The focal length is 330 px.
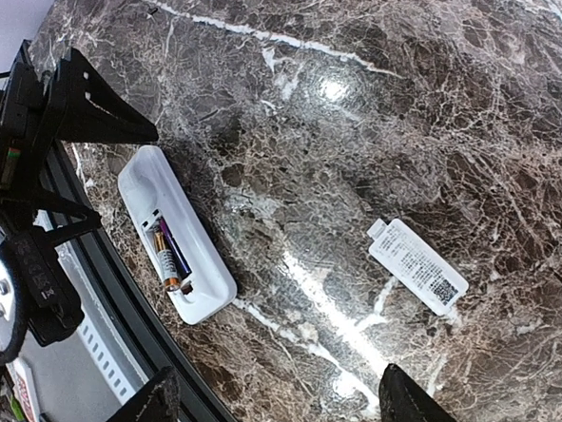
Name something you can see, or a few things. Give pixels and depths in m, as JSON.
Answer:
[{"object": "remote", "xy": [176, 235], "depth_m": 0.205}]

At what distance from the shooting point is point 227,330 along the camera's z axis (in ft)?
0.694

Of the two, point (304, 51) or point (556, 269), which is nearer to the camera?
point (556, 269)

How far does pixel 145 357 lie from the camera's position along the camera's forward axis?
0.249 meters

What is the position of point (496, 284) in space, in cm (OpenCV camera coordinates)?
(11.4, 3.8, 14.4)

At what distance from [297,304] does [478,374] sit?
0.385 feet

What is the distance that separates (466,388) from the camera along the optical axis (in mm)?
146

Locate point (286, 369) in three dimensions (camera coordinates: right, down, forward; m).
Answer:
(0.004, 0.102, 0.193)

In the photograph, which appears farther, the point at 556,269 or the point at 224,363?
the point at 224,363

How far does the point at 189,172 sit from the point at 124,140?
63mm

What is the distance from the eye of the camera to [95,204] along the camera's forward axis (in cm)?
27.6

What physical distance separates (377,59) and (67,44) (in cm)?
39.0

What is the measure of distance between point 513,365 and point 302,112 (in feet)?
0.636

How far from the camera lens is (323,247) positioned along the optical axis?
0.184 m

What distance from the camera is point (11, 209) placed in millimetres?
158

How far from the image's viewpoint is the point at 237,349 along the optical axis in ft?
0.684

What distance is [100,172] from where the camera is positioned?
0.273m

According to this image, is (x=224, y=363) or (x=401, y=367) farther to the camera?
(x=224, y=363)
